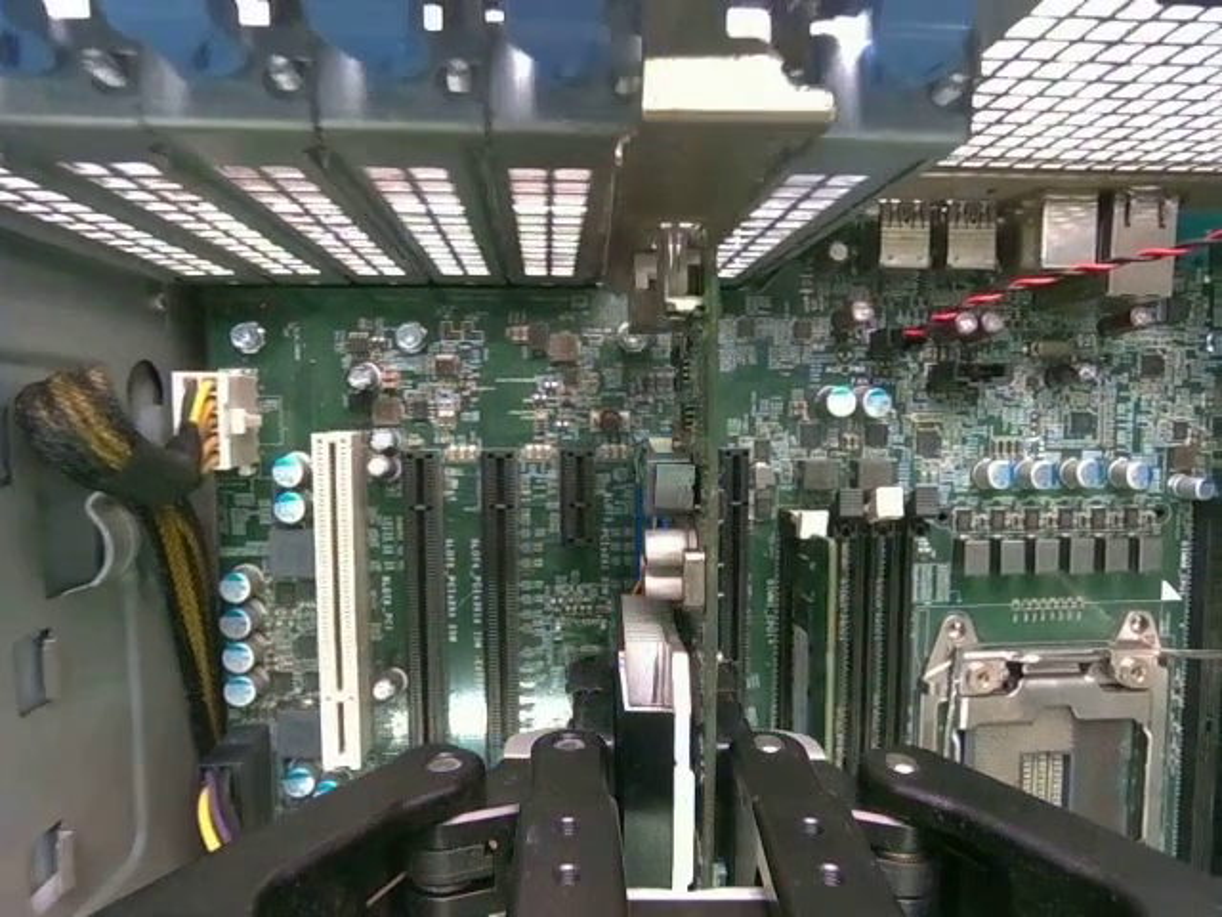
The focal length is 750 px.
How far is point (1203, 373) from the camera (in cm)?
21.6
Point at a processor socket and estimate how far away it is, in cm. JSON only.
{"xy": [1062, 721], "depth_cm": 21.6}
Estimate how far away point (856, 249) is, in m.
0.199
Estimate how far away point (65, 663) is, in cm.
14.9
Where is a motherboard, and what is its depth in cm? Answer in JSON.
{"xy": [957, 505], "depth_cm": 21.2}
